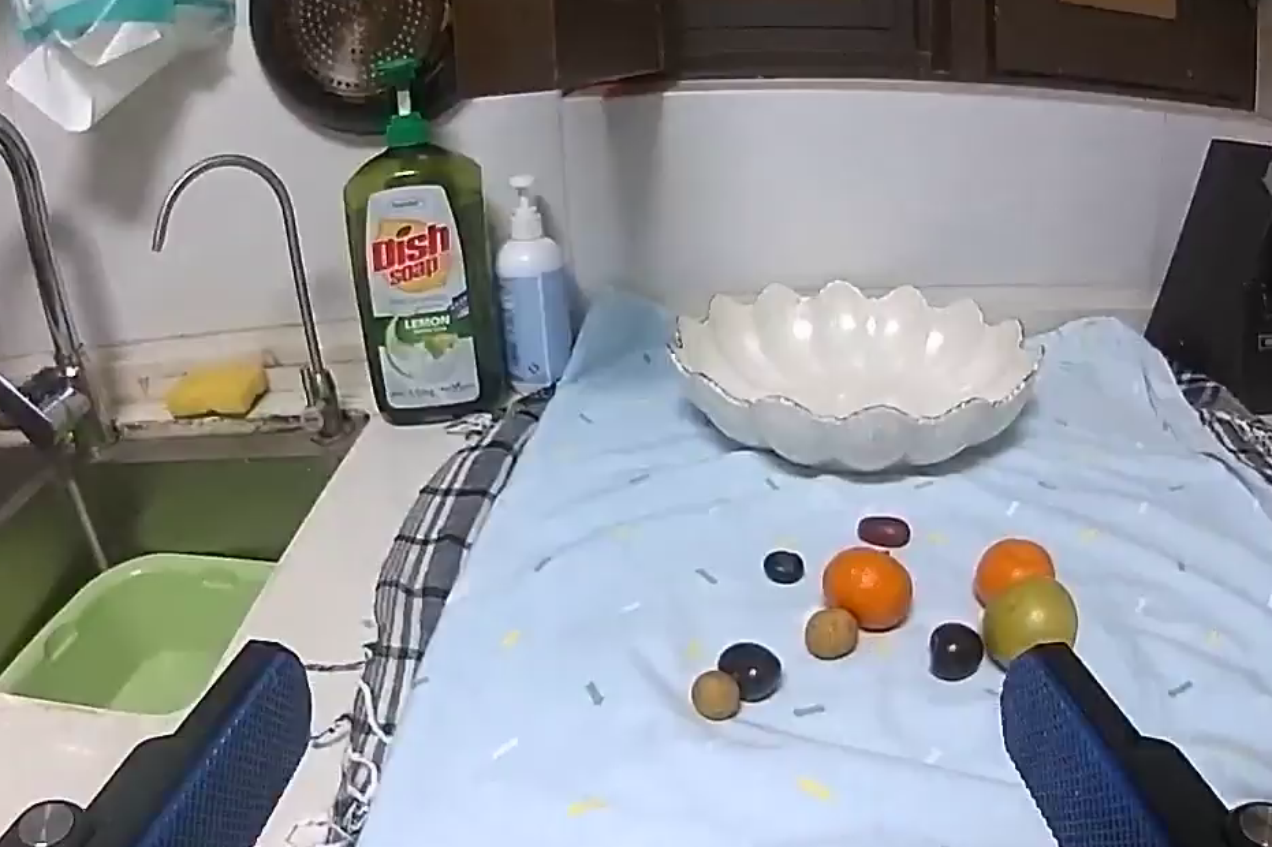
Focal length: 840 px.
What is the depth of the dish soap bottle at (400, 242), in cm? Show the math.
True size ≈ 11.1 cm
Edges: (349, 249), (486, 231)
Size in the image = sqrt((486 - 349)^2 + (249 - 231)^2) = 138 px
Depth = focal length * true size / size in the image = 840 * 11.1 / 138 = 67.6 cm
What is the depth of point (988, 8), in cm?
72.2
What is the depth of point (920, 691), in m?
0.373
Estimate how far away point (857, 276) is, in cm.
76.9
